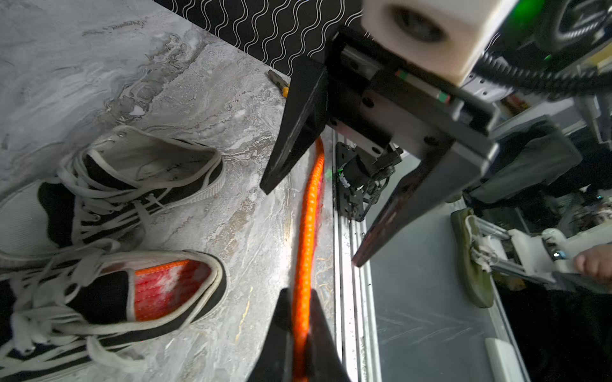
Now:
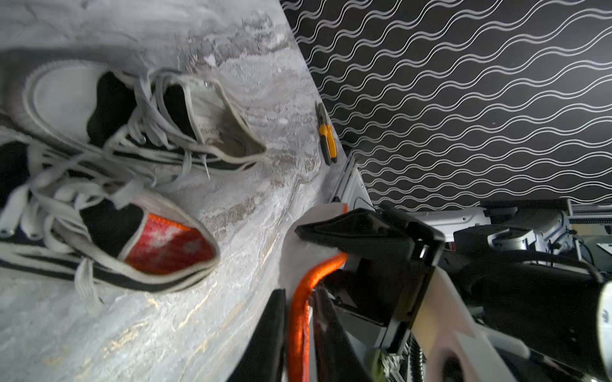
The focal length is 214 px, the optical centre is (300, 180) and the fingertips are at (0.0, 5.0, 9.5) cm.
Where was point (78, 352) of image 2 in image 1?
out of view
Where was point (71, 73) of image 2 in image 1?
[11, 205]
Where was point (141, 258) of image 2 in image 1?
[160, 307]
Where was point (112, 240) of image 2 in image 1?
[119, 309]
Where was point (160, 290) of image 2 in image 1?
[182, 324]
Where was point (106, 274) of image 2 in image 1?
[118, 338]
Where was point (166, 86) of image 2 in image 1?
[83, 162]
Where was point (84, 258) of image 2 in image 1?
[88, 337]
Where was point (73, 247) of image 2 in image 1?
[74, 334]
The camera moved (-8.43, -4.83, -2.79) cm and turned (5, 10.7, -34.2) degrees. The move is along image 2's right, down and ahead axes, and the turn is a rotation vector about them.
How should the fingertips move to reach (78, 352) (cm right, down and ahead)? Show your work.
Match in image 1: out of view, so can't triangulate
Estimated depth ≈ 20.0 cm
Right of the camera ≈ -20.7 cm
Down from the camera ≈ 15.1 cm
Offset = (right, down, depth) − fingertips = (-20.7, 15.1, 20.0) − (0.0, 5.0, 9.5) = (-20.7, 10.1, 10.5) cm
Between the fingers? no
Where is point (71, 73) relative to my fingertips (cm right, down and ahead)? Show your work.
Match in image 1: (11, 205)
Lens distortion: small
Without the rotation = (11, 205) rotated by (-5, -10.7, 34.2) degrees = (-82, 0)
Disparity in x = -82 − 71 = -153 px
Pixels from centre = -82 − 300 = -382 px
Depth = (focal length × move right − pixels from centre × move ahead) ÷ disparity = (214 × (-8.43) − (-382) × (-2.79)) ÷ (-153) = (-1804.02 − 1065.78) ÷ (-153) = -2869.8 ÷ (-153) = 18.8 cm
Right of the camera ≈ -20.2 cm
Down from the camera ≈ -8.8 cm
Offset = (right, down, depth) − fingertips = (-20.2, -8.8, 18.8) − (0.0, 5.0, 9.5) = (-20.2, -13.8, 9.3) cm
Between the fingers? no
